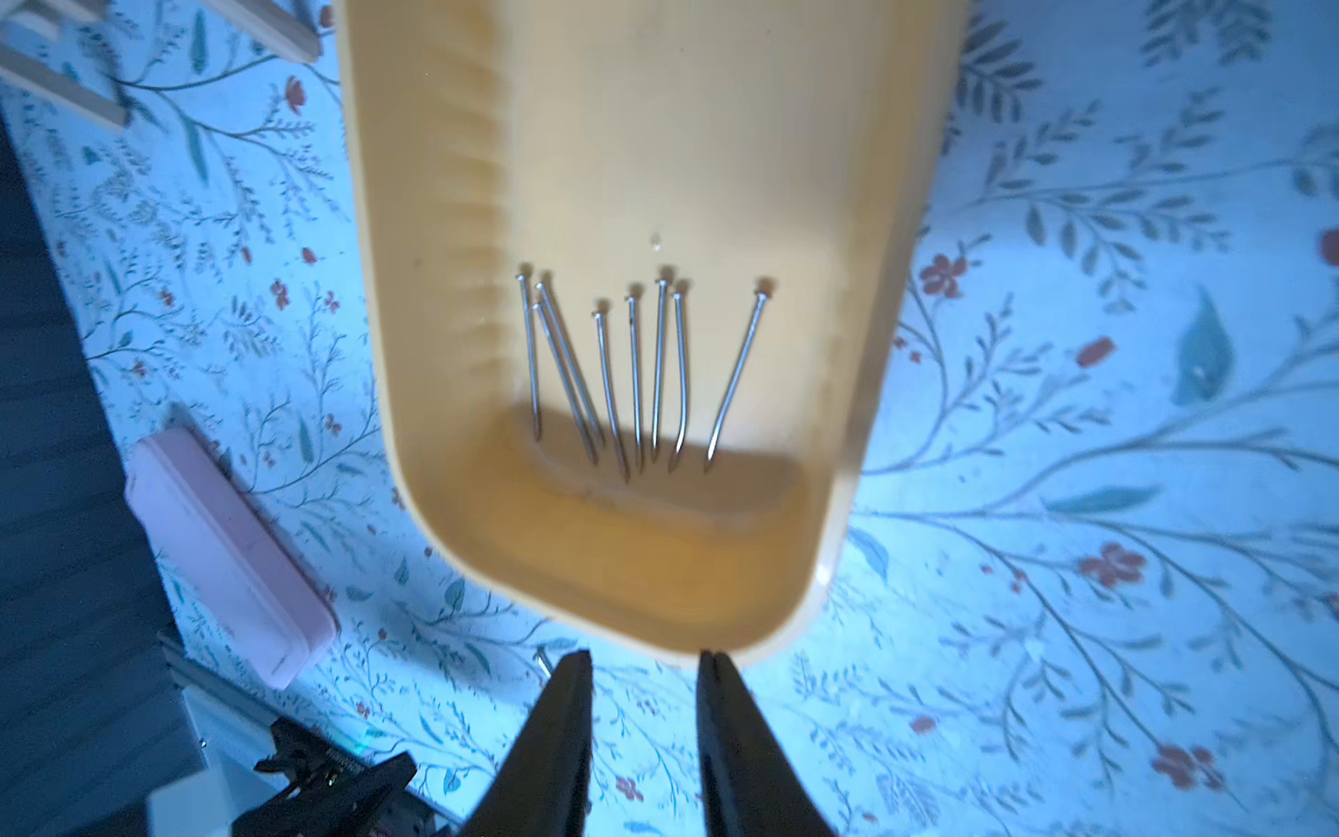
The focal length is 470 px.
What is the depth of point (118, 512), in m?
0.473
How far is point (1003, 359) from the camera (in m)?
0.151
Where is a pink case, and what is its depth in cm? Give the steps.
Pixel: (206, 530)
Endpoints: (136, 444), (310, 663)
Span in pixels = √((310 - 136)² + (663 - 444)²) = 280 px
True span ≈ 19.8 cm
Distance from the camera = focal length · true span / span in pixels = 470 · 19.8 / 280 = 33.2 cm
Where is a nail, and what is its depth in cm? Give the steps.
Pixel: (760, 303)
Endpoints: (708, 468), (763, 291)
Span in pixels = √((763 - 708)² + (468 - 291)²) = 185 px
True span ≈ 7.1 cm
Distance from the camera = focal length · true span / span in pixels = 470 · 7.1 / 185 = 18.0 cm
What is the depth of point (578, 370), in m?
0.211
